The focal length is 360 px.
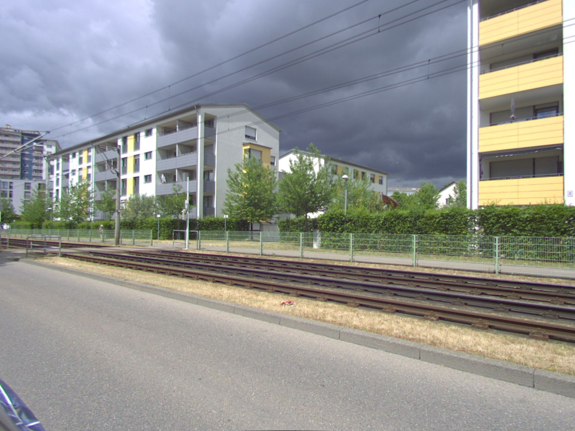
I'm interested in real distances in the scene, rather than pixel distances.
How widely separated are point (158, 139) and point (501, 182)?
36.0 m

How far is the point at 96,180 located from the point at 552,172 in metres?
54.3

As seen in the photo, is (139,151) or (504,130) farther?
(139,151)

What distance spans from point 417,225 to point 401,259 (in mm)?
3498

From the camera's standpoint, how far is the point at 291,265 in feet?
46.8

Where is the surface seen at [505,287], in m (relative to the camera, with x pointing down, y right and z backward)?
(1.77, 5.53, -9.10)

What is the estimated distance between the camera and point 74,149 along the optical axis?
58.3 metres

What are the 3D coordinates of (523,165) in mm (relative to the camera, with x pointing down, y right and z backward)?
(-2598, 12645, -19250)

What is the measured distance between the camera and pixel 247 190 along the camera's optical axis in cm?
3434

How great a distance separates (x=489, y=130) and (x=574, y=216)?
6.49 metres

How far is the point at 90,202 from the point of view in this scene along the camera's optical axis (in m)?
49.3

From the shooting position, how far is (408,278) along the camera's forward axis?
10.8 meters

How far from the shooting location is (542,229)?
14117 millimetres

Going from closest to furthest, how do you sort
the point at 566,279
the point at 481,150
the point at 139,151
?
the point at 566,279
the point at 481,150
the point at 139,151

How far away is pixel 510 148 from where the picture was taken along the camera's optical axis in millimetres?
17986

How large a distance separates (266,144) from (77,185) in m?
26.0

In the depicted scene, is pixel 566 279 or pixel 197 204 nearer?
pixel 566 279

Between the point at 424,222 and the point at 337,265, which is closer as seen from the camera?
the point at 337,265

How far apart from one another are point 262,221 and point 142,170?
53.3 ft

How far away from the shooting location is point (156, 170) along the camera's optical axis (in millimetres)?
42144

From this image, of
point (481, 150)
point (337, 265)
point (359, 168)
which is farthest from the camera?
point (359, 168)

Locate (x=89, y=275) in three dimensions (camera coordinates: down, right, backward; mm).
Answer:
(1542, -5265, -9525)

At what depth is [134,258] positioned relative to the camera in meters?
16.0
